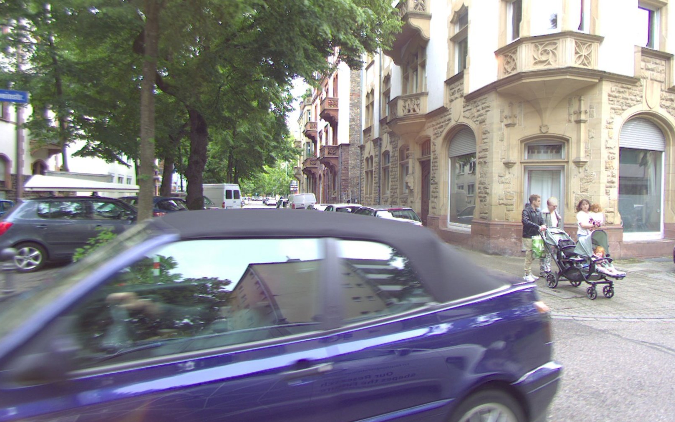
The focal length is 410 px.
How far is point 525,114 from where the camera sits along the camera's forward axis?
35.1ft

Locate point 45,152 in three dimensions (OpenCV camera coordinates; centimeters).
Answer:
(-1950, -375, 2847)

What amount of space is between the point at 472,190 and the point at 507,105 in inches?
98.9

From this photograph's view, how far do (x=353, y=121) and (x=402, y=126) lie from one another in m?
15.0

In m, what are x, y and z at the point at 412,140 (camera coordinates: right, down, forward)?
(3.12, -2.80, 16.69)

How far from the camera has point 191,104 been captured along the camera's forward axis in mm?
14767

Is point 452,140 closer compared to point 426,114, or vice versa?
point 452,140

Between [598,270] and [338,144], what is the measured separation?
26.1 m

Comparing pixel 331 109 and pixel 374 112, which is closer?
pixel 374 112

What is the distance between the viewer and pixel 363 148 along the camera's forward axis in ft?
79.8

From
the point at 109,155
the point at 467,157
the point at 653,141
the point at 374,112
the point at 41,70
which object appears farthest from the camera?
the point at 374,112

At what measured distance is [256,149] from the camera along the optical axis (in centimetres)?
3478

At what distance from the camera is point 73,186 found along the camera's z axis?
8990mm

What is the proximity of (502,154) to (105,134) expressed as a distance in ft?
34.9

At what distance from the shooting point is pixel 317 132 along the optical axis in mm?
41593

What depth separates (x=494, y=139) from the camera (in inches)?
438

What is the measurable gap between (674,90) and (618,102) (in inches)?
88.2

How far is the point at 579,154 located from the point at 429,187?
5.64 metres

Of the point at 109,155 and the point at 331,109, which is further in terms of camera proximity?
the point at 331,109

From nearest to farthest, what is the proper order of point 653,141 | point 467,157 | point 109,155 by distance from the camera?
point 653,141 < point 109,155 < point 467,157

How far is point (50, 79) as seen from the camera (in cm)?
1144

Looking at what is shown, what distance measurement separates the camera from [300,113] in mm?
56721

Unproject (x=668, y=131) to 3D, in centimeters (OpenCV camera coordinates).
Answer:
(935, -215, 1107)
